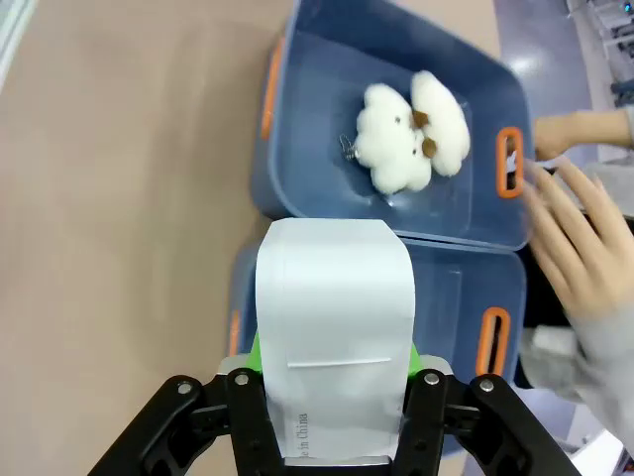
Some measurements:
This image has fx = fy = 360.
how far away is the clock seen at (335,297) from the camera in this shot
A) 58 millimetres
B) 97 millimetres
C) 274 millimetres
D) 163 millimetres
B)
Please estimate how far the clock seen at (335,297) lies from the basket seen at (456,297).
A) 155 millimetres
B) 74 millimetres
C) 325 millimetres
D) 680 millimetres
C)
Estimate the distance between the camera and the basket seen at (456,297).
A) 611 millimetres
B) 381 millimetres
B)
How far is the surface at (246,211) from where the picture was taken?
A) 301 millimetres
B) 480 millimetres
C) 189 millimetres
A)
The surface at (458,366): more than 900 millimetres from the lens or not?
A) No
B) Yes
A)
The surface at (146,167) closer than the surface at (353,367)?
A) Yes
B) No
B)
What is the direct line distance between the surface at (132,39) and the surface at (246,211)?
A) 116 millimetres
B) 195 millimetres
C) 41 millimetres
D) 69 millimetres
B)
